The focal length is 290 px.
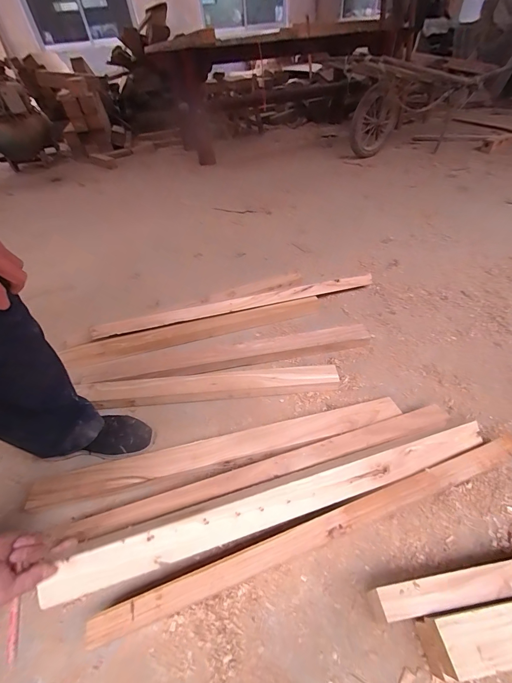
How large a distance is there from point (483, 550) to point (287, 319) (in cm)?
72.1

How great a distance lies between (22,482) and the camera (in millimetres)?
666

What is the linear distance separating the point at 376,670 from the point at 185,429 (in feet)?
1.78

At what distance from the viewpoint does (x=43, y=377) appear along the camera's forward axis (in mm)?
542

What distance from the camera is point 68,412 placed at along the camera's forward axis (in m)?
0.62

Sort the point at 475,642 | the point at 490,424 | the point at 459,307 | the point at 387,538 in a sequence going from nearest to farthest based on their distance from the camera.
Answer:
the point at 475,642
the point at 387,538
the point at 490,424
the point at 459,307

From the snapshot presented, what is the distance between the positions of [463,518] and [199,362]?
68.7 centimetres

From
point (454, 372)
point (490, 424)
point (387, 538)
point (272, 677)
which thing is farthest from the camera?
point (454, 372)

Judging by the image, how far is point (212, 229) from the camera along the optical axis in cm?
167.9

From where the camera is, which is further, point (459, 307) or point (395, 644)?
point (459, 307)

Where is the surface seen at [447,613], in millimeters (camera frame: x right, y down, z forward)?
(273, 387, 415)

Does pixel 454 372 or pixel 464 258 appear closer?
pixel 454 372

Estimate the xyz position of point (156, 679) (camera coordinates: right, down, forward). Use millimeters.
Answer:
(-152, 515, 444)

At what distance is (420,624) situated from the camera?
1.488 ft

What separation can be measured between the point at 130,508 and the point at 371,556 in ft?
1.51

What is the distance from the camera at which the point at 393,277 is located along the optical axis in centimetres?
112.9

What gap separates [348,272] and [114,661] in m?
1.21

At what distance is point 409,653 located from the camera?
17.16 inches

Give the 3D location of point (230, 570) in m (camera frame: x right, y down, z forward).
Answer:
(-0.043, 0.378, 0.482)

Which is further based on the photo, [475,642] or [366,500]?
[366,500]

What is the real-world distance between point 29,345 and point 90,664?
1.696 ft

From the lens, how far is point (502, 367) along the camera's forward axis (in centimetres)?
79.3

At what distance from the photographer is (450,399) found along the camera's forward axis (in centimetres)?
73.5
